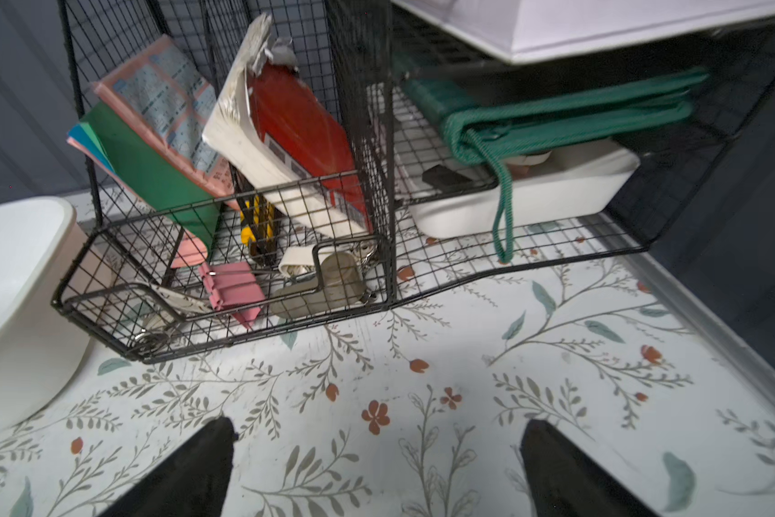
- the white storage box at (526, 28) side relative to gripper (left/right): right
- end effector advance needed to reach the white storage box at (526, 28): 8.8 centimeters
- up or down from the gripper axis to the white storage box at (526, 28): up
